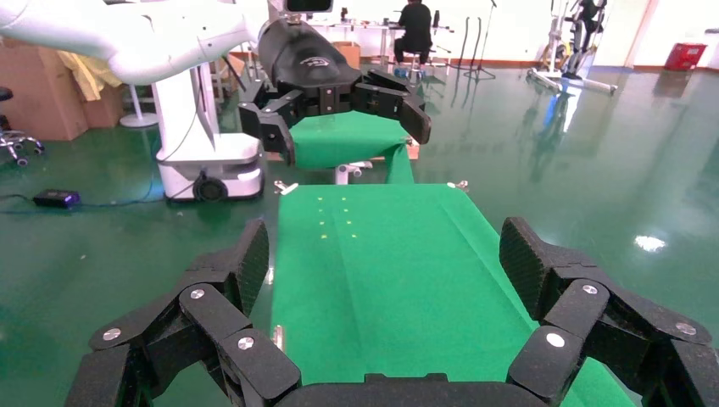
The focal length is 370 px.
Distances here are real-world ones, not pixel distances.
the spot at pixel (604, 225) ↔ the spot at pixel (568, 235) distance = 24.0 cm.
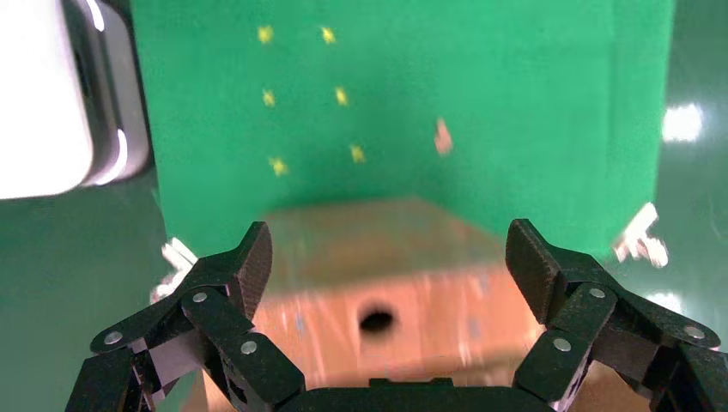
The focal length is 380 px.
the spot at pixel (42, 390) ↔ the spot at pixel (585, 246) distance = 68.2 cm.
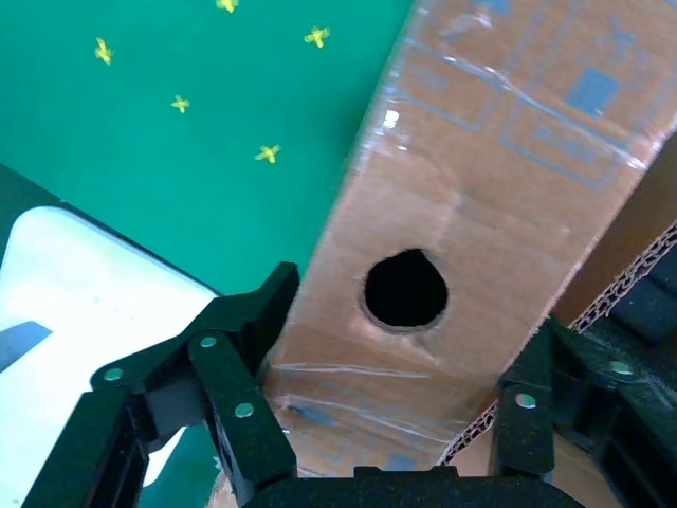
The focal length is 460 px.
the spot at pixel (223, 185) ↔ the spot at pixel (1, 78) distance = 19.9 cm.
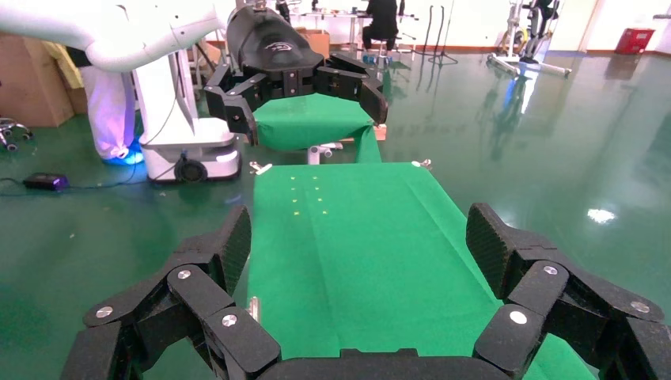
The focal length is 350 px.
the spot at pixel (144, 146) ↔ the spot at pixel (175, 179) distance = 23.2 cm.
